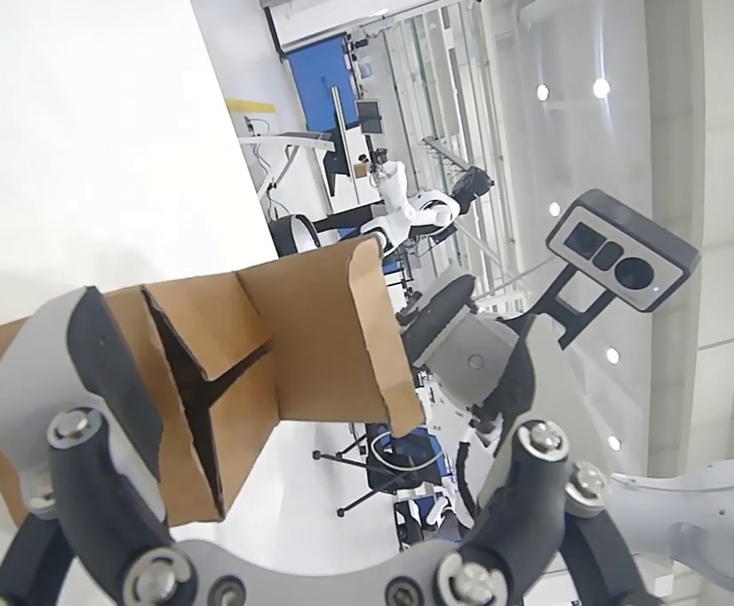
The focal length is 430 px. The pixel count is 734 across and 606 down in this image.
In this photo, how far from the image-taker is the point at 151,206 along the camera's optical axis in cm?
29.7

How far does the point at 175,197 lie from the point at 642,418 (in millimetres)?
6534

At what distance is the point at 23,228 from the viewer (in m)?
0.173

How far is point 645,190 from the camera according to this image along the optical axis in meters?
4.615

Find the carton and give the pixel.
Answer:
(313, 373)

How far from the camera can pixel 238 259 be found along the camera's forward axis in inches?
18.23

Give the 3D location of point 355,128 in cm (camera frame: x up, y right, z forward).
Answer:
(182.4, -11.9, 440.3)

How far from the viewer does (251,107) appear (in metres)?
3.417

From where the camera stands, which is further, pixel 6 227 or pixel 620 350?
pixel 620 350

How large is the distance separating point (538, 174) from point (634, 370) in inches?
109.36

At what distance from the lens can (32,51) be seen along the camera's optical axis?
199 mm

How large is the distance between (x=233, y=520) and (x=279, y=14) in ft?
18.307

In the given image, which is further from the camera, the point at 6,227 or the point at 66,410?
the point at 6,227

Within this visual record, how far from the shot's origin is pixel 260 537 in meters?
0.343

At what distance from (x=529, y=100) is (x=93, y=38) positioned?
6.334 meters

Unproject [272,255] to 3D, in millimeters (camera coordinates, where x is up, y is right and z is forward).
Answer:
(71, -138, 615)

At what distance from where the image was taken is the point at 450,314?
0.202m

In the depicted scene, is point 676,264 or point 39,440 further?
point 676,264
